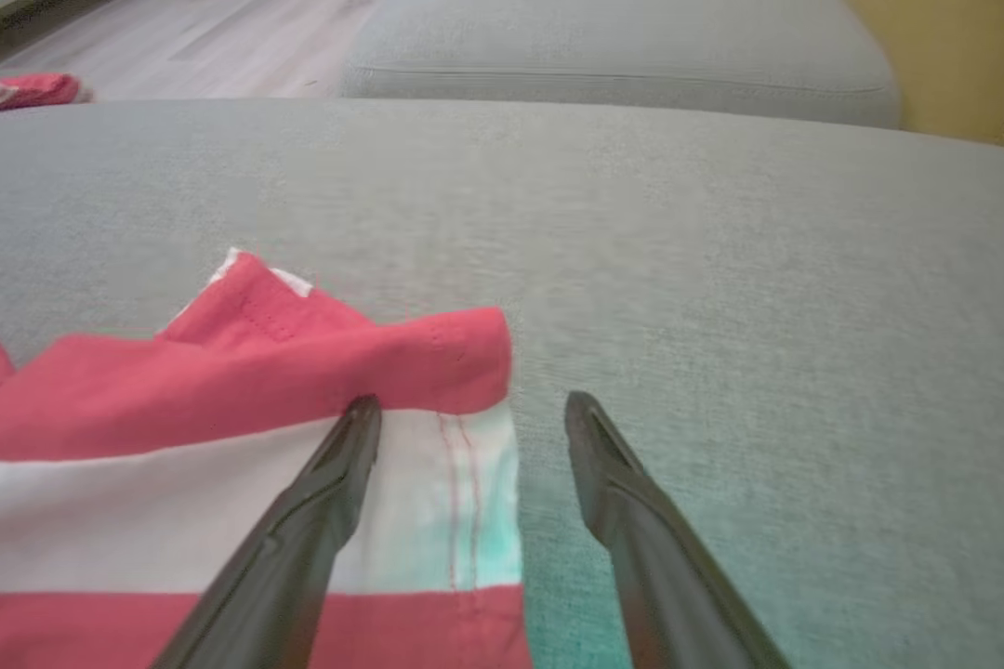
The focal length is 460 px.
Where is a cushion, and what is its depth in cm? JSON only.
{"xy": [744, 57], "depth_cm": 38.5}
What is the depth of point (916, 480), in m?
0.129
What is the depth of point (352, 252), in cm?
19.2
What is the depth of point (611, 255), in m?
0.185
